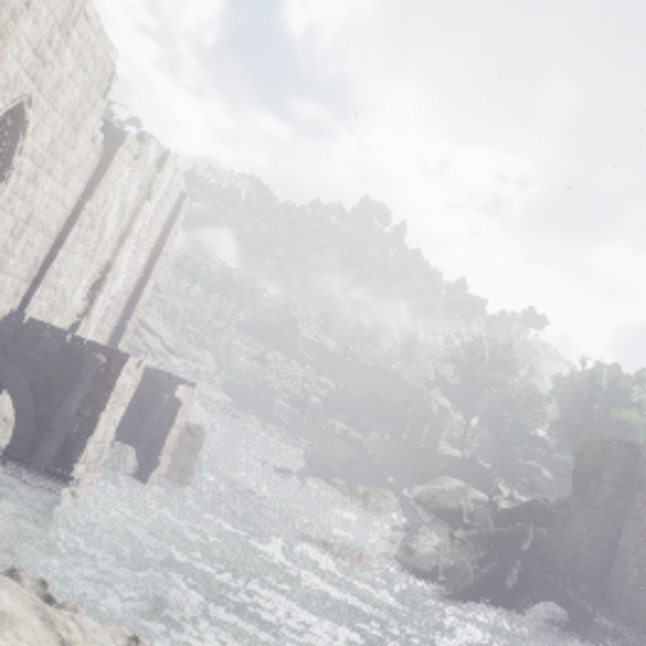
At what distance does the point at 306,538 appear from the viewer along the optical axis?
32757 millimetres

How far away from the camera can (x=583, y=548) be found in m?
37.8

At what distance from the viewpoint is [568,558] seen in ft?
126

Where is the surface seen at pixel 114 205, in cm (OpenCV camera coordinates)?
(-623, -380, 2487)

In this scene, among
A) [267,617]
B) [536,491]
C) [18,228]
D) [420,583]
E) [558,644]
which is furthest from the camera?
[536,491]

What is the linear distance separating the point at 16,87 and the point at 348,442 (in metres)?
56.3

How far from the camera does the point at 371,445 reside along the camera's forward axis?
69.1 meters

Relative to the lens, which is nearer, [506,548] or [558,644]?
[558,644]

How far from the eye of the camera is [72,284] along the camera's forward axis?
81.0 feet

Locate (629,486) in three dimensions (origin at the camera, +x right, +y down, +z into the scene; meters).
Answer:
(14.24, 7.24, 36.63)

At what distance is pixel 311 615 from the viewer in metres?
24.6

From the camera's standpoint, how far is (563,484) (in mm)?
77510

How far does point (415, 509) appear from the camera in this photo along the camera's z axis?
46.4 meters

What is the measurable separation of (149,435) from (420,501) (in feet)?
67.9

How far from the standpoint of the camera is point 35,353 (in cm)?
2116

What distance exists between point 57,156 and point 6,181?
2.08m

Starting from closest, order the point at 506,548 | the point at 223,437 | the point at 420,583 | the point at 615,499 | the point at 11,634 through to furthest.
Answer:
the point at 11,634 < the point at 420,583 < the point at 615,499 < the point at 506,548 < the point at 223,437

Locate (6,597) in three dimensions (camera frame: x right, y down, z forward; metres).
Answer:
(-4.16, 3.53, 12.23)

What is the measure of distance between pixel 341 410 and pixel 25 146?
2385 inches

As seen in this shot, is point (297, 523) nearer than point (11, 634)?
No

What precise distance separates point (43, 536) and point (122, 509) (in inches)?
236

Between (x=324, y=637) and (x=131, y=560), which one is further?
(x=324, y=637)

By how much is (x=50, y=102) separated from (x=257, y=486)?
23.4 m
